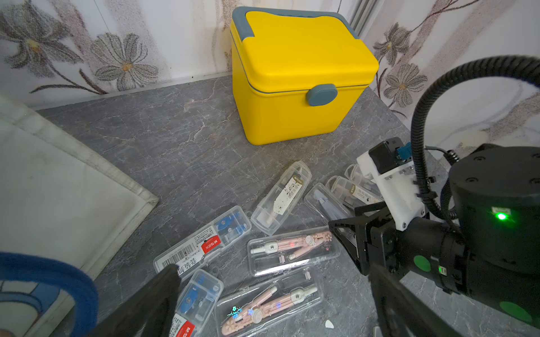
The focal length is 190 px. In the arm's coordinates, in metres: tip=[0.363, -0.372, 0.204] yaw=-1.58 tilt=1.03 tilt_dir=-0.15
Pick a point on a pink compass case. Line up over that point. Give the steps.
Pink compass case: pixel (268, 303)
Where the gripper would land: (243, 283)
Error right in the picture ≈ 0.034 m
Error up in the picture ≈ -0.021 m
Picture right, in the arm's axes = (cos(yaw), sin(yaw)) = (cos(-1.58), sin(-1.58)) = (-0.009, -1.000)
Picture up, in the arm's axes = (-sin(yaw), cos(yaw)) = (1.000, -0.009)
Move = error right × picture right + error up × picture up = 0.034 × (-0.009, -1.000) + (-0.021) × (1.000, -0.009) = (-0.021, -0.034) m
New position = tip + move = (0.363, -0.372) + (-0.021, -0.034) = (0.342, -0.406) m
Distance to move = √((-0.021)² + (-0.034)²) = 0.040 m
Lined up to begin with (within 0.02 m)? 0.040 ≥ 0.02, so no
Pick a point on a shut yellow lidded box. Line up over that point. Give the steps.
Shut yellow lidded box: pixel (297, 81)
Where the gripper would land: (243, 283)
Error right in the picture ≈ 0.043 m
Error up in the picture ≈ 0.213 m
Picture right, in the arm's axes = (cos(yaw), sin(yaw)) = (cos(-1.58), sin(-1.58)) = (-0.009, -1.000)
Picture up, in the arm's axes = (-sin(yaw), cos(yaw)) = (1.000, -0.009)
Move = error right × picture right + error up × picture up = 0.043 × (-0.009, -1.000) + 0.213 × (1.000, -0.009) = (0.213, -0.045) m
New position = tip + move = (0.363, -0.372) + (0.213, -0.045) = (0.576, -0.417) m
Distance to move = √(0.213² + (-0.045)²) = 0.218 m
Lined up to begin with (within 0.02 m)? 0.218 ≥ 0.02, so no
